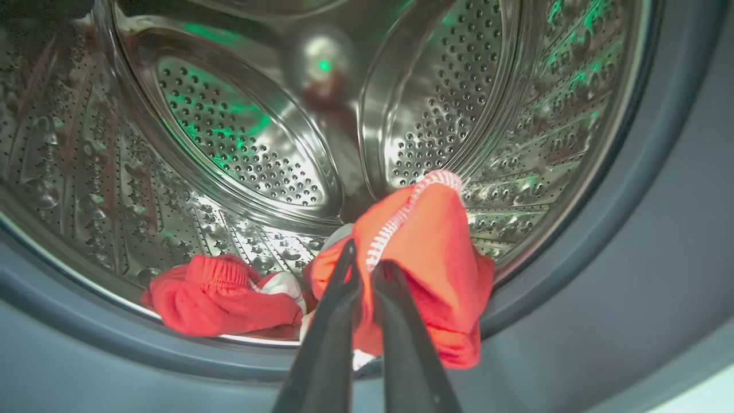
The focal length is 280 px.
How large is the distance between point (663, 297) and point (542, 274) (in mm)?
46

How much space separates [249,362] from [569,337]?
18.8 centimetres

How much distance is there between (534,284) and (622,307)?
0.129ft

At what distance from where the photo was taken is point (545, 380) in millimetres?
111

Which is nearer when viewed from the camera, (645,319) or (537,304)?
(645,319)

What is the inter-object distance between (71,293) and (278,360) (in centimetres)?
13.4

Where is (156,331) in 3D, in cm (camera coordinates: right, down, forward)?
(-13.9, 8.7, 18.1)

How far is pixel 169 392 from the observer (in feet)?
0.53

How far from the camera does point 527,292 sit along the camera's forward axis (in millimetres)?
131

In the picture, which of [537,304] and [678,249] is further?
[537,304]

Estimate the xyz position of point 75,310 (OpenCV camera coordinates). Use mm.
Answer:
(-173, 65, 158)

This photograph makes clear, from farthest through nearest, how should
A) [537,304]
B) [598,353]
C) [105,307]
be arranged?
[105,307], [537,304], [598,353]

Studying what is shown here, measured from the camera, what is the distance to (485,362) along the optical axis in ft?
0.46

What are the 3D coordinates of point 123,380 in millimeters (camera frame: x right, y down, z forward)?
(-140, 103, 153)

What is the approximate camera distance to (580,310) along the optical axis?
10.5cm

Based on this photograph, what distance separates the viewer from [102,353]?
156 millimetres

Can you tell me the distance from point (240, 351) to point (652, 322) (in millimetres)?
219

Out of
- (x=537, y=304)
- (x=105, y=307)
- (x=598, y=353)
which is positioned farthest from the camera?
(x=105, y=307)

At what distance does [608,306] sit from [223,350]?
0.715 ft

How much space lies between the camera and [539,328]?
0.393 feet

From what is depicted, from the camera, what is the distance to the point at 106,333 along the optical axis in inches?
6.43

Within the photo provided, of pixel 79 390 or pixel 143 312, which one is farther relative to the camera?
pixel 143 312

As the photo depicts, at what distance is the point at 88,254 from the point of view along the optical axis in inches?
7.25
